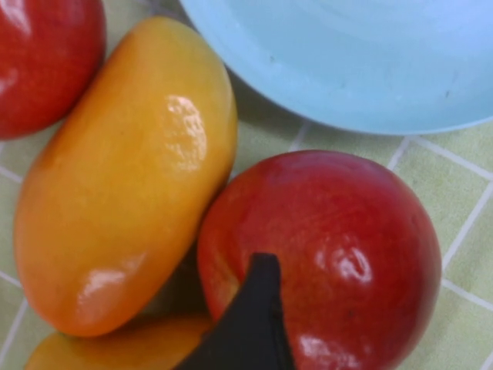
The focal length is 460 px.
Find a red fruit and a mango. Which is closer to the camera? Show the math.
Red fruit: pixel (331, 232), depth ≈ 13.0 cm
Mango: pixel (132, 170), depth ≈ 15.5 cm
Depths: 13.0 < 15.5
Closer: red fruit
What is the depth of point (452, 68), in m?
0.181
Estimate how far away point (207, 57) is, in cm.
16.3
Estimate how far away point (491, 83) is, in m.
0.176
